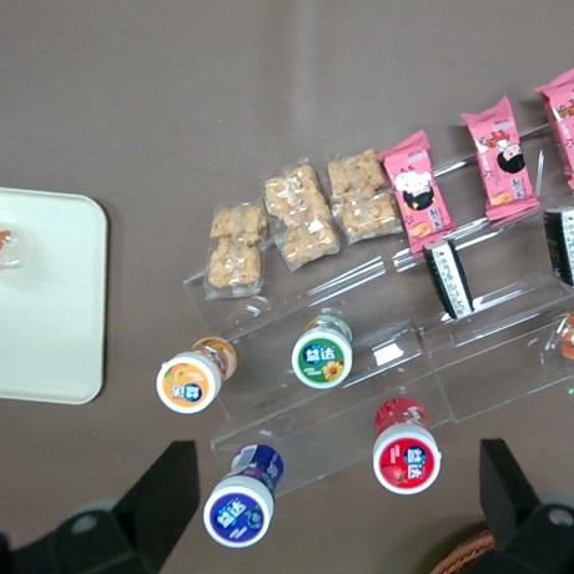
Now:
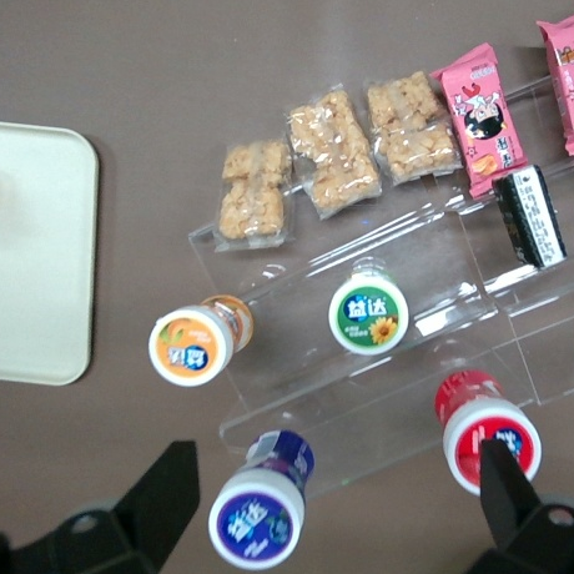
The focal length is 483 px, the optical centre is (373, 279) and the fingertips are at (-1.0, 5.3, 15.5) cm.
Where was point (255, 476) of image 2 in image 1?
[237, 481]
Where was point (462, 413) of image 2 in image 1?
[385, 435]
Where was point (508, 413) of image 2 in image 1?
[417, 435]
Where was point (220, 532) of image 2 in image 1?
[211, 521]
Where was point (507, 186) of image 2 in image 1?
[428, 258]
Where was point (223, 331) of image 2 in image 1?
[213, 370]
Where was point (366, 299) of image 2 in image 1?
[320, 347]
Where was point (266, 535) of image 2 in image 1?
[245, 523]
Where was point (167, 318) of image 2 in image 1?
[170, 363]
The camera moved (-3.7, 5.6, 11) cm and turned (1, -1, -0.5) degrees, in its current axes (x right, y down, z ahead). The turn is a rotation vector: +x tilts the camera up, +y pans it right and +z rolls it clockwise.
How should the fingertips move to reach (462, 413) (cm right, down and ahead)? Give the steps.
Same point in image 1: (385, 435)
Lens distortion: small
Without the rotation = (385, 435) rotated by (-1, 1, 0.5) degrees = (392, 445)
Parallax in x = 392 - 462 = -70 px
Pixels from centre = 392 - 373 = 19 px
Depth = (focal length * move right - pixels from centre * move ahead) / parallax = (483 * (-3.7) - 19 * 11) / (-70) = (-1787.1 - 209) / (-70) = -1996.1 / (-70) = 28.5 cm
Right of the camera = (x - centre x) * depth / focal length = (462 - 373) * 28.5 / 483 = 5.3 cm
Down from the camera = (y - centre y) * depth / focal length = (413 - 279) * 28.5 / 483 = 7.9 cm
Offset = (right, down, depth) - fingertips = (5.3, 7.9, 28.5) - (-1.0, 5.3, 15.5) = (6.3, 2.6, 13.0) cm
Between the fingers? no
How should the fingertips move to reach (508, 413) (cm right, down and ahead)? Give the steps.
Same point in image 1: (417, 435)
Lens distortion: small
Without the rotation = (417, 435) rotated by (-1, 1, 0.5) degrees = (424, 445)
Parallax in x = 424 - 508 = -84 px
Pixels from centre = 424 - 373 = 51 px
Depth = (focal length * move right - pixels from centre * move ahead) / parallax = (483 * (-3.7) - 51 * 11) / (-84) = (-1787.1 - 561) / (-84) = -2348.1 / (-84) = 28.0 cm
Right of the camera: about 7.9 cm
Down from the camera: about 7.9 cm
Offset = (right, down, depth) - fingertips = (7.9, 7.9, 28.0) - (-1.0, 5.3, 15.5) = (8.9, 2.6, 12.5) cm
Between the fingers? no
